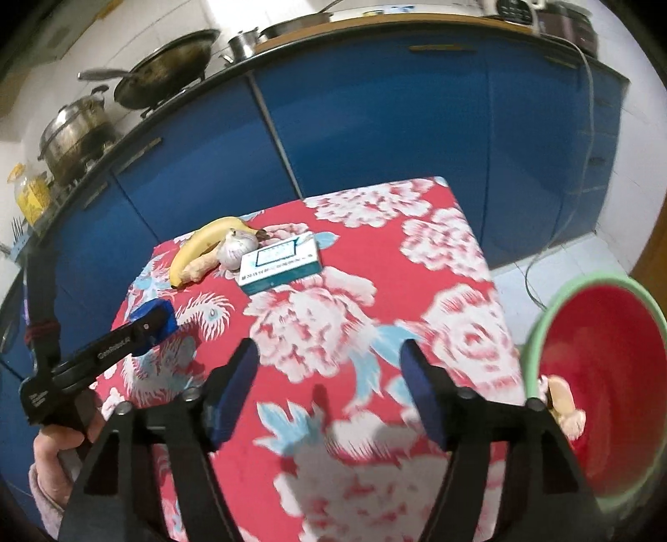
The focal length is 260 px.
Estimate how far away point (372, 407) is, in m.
0.16
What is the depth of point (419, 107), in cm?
40.5
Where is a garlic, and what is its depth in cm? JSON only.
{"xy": [237, 243], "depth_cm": 29.5}
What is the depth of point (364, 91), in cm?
38.0
